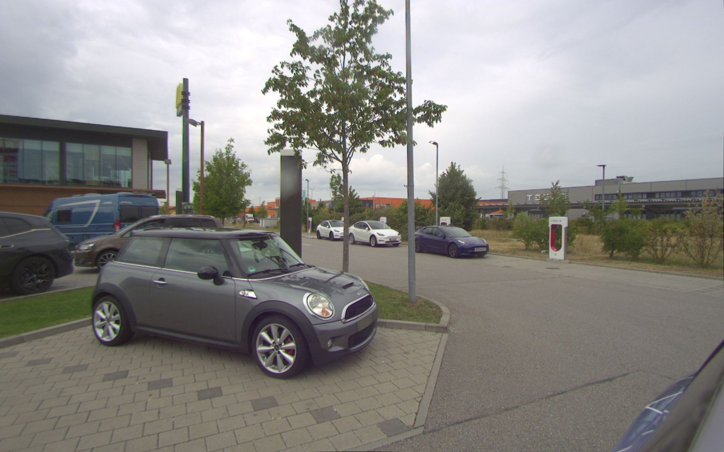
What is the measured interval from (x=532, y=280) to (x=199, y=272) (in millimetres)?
8273

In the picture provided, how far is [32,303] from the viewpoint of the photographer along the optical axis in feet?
20.7

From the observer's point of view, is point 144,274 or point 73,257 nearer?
point 144,274

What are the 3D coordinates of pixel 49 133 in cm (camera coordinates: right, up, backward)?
(-2638, 728, -3205)

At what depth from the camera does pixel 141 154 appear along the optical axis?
3521 cm

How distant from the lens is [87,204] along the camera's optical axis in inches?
583

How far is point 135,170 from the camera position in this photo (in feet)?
115

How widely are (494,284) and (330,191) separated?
94.5ft

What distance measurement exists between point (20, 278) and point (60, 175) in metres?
31.9

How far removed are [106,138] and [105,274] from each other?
3610 centimetres

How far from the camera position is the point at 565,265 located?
14.1m

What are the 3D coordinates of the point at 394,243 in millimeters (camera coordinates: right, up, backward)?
(2501, -1379, -24723)

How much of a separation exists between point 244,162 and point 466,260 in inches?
440

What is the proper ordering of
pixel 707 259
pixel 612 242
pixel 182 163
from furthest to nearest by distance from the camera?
pixel 182 163 > pixel 612 242 > pixel 707 259

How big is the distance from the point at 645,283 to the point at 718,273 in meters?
3.46

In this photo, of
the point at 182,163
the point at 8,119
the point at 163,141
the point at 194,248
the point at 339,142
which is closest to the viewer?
the point at 194,248

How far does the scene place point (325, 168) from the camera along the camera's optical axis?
729cm

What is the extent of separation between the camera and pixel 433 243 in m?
18.6

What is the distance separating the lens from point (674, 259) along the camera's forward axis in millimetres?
13878

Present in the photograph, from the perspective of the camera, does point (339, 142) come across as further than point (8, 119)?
No

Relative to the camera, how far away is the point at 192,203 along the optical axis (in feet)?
64.1

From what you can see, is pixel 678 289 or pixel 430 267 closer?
pixel 678 289

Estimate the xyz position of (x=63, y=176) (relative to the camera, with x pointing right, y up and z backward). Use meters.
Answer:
(-25.53, 3.83, -32.58)
